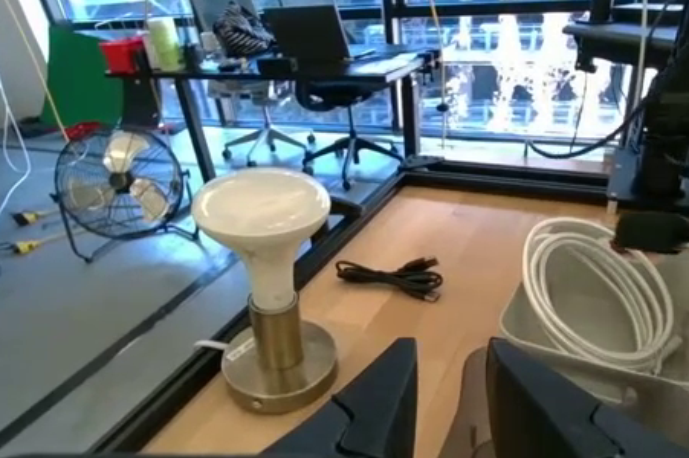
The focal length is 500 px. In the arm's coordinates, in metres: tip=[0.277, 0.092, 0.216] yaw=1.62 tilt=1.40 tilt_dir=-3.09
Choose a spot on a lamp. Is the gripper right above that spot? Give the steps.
Lamp: at (265, 284)
Where the gripper would land: below the picture
Offset right in the picture ≈ -0.118 m
Offset up in the picture ≈ 0.229 m
Picture right, in the arm's axes = (cos(yaw), sin(yaw)) = (cos(1.62), sin(1.62)) = (-0.049, 0.999)
Picture up, in the arm's axes = (-sin(yaw), cos(yaw)) = (-0.999, -0.049)
Move = offset right × picture right + offset up × picture up = -0.118 × (-0.049, 0.999) + 0.229 × (-0.999, -0.049) = (-0.223, -0.129) m
New position = tip + move = (0.277, 0.092) + (-0.223, -0.129) = (0.054, -0.037) m
Length of the move = √((-0.223)² + (-0.129)²) = 0.258 m
Lined up (within 0.02 m)? 0.258 ≥ 0.02, so no
